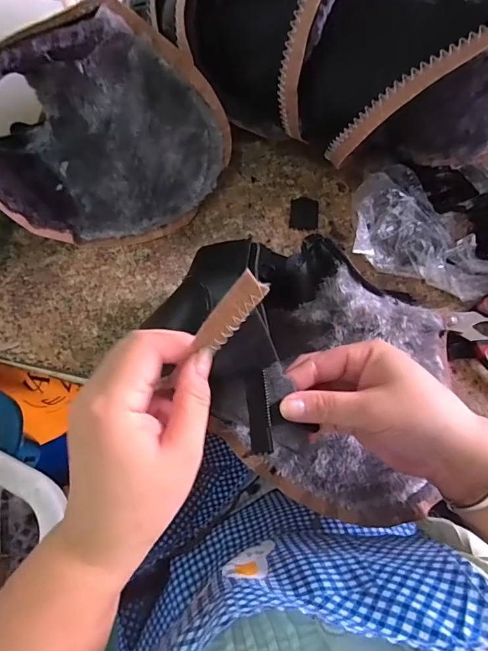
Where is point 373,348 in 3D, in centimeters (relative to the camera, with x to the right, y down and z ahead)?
(8.1, 1.4, 26.1)

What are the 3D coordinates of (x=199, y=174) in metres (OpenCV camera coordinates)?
(-0.041, -0.141, 0.387)

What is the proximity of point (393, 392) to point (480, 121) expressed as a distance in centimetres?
28.8

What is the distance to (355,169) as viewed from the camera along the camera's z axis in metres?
0.44

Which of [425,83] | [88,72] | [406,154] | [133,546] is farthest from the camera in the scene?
[406,154]

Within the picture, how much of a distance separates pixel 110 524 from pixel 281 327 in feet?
0.67

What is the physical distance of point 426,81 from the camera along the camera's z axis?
28.6cm

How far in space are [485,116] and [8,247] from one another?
467 mm

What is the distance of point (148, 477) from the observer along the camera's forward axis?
0.20m

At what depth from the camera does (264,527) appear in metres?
0.38

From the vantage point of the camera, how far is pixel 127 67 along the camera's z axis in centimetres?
35.7

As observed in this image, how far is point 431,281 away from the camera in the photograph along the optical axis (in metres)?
0.38

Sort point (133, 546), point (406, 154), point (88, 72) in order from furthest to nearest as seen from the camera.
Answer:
1. point (406, 154)
2. point (88, 72)
3. point (133, 546)

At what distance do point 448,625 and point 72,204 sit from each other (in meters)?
0.42

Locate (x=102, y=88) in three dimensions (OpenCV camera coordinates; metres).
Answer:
(-0.124, -0.207, 0.363)

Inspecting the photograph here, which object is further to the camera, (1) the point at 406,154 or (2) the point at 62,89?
(1) the point at 406,154

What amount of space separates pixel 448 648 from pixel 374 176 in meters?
0.37

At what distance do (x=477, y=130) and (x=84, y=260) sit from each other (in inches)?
15.29

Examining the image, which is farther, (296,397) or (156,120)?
(156,120)

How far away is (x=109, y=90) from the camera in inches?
14.35

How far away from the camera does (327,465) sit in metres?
0.31

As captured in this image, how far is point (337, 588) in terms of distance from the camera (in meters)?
0.21
